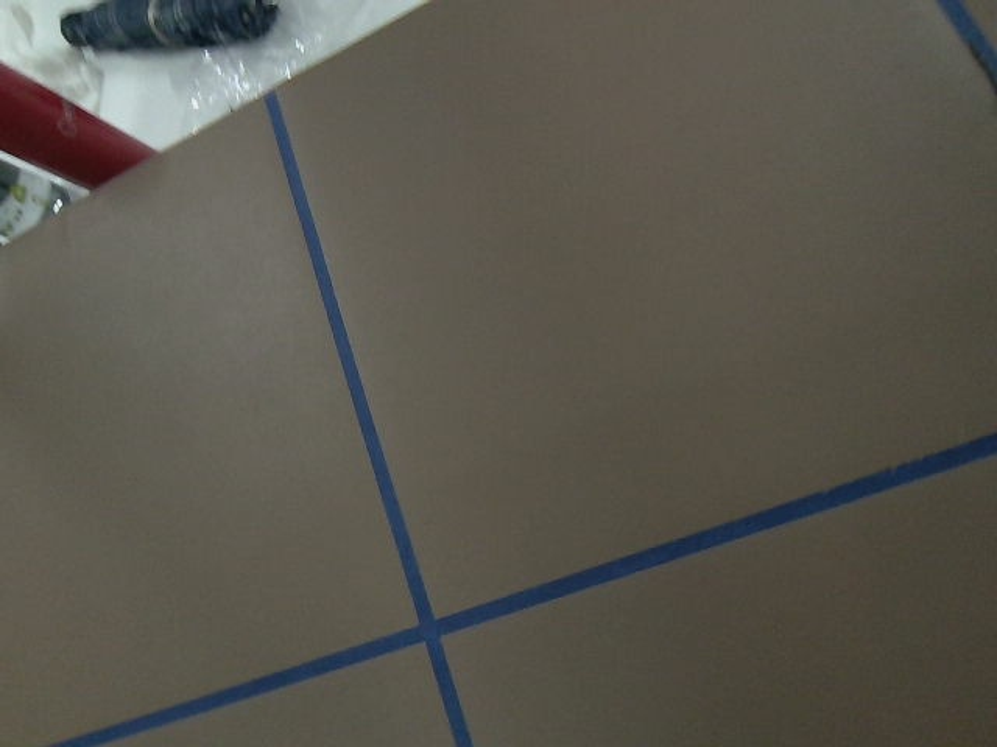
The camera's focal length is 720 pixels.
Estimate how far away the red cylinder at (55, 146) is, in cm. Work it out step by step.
True span ≈ 5.7 cm
Edges: (44, 168), (78, 107)
Apparent span = √((78 − 44)² + (168 − 107)²) = 70 px
Distance from the camera = focal length × true span / apparent span = 720 × 5.7 / 70 = 58.6 cm
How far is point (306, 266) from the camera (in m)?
0.518
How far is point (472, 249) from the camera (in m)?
0.472
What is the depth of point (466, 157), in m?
0.487
